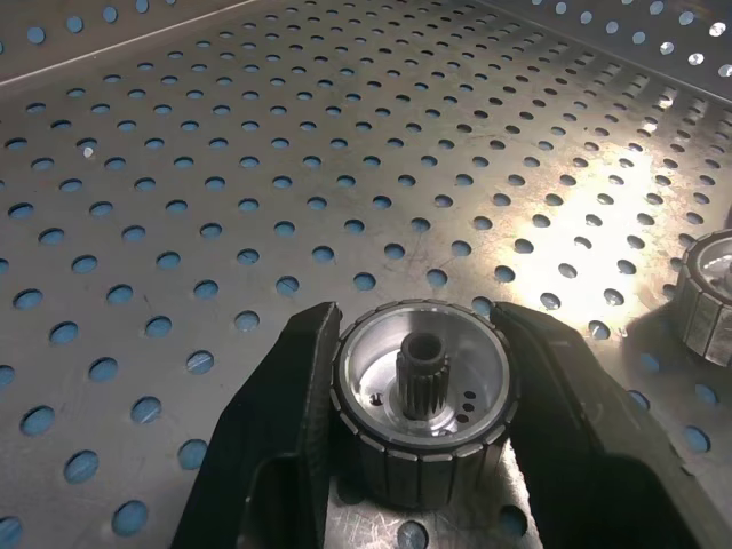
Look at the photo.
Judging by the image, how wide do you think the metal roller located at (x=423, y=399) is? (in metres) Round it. I'd estimate 0.03 m.
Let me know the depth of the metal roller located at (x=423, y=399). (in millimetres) About 90 mm.
